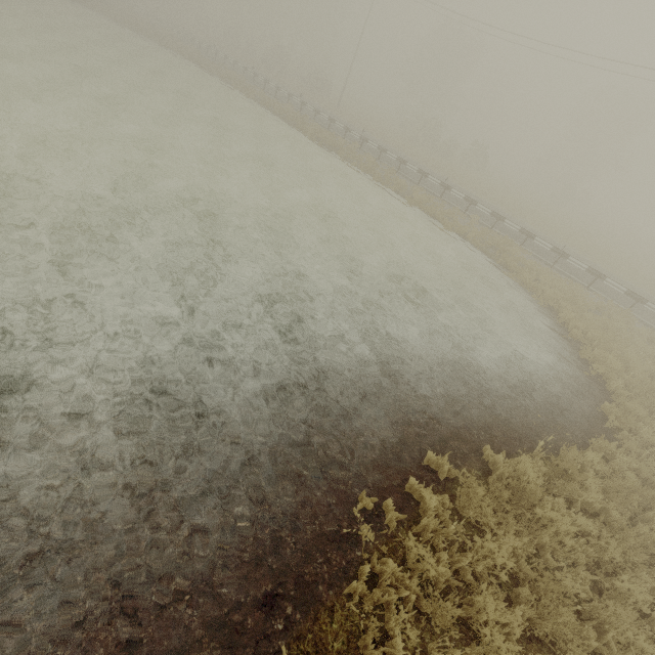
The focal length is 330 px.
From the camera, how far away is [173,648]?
10.6 ft

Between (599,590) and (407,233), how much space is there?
13880mm

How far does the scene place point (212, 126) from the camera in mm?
18688

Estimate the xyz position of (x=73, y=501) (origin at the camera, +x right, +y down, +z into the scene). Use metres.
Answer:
(-2.99, 2.05, 3.85)

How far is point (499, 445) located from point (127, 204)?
37.7 ft

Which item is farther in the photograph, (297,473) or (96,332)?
(96,332)

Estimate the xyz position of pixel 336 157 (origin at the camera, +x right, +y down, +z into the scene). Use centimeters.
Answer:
(59, -1160, 2230)

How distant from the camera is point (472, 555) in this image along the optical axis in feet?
14.9

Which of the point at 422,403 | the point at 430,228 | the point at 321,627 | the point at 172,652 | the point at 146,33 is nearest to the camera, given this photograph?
the point at 172,652

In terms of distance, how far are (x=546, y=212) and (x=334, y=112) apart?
25.1 metres

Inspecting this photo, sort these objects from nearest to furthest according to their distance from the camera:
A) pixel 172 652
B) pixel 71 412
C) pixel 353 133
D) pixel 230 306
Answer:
pixel 172 652
pixel 71 412
pixel 230 306
pixel 353 133

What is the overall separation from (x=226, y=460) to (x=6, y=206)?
8.32 metres

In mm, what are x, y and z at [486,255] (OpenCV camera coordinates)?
(8109, -3676, 16688)

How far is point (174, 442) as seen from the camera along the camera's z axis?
15.5 feet

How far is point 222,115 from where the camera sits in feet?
70.2

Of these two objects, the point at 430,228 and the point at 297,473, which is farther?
the point at 430,228

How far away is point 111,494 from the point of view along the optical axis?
401 centimetres

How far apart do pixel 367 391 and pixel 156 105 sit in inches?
803

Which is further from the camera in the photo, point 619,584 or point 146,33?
point 146,33

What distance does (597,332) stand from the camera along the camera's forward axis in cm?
1246

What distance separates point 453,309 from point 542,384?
11.2 ft

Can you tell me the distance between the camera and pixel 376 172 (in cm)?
2072
